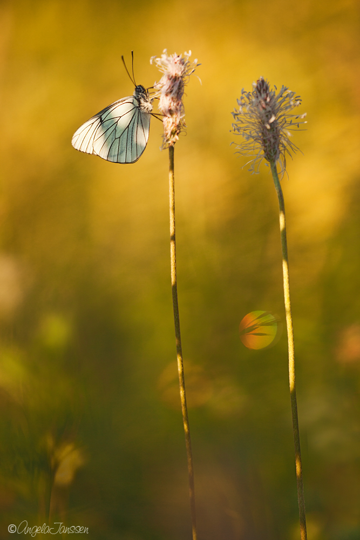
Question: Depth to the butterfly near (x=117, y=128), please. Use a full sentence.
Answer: The distance from the camera to the butterfly near (x=117, y=128) is 15.3 cm.

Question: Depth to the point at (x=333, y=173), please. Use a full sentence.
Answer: The distance from the camera to the point at (x=333, y=173) is 16.7 cm.

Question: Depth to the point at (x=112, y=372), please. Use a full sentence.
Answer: The distance from the camera to the point at (x=112, y=372) is 17.7 cm.

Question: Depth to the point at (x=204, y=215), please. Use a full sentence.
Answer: The distance from the camera to the point at (x=204, y=215) is 17.8 cm.

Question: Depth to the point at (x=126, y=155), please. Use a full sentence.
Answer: The distance from the camera to the point at (x=126, y=155) is 15.4 cm.

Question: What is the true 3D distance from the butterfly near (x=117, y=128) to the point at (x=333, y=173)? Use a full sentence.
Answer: The Euclidean distance from the butterfly near (x=117, y=128) to the point at (x=333, y=173) measures 9.3 cm.

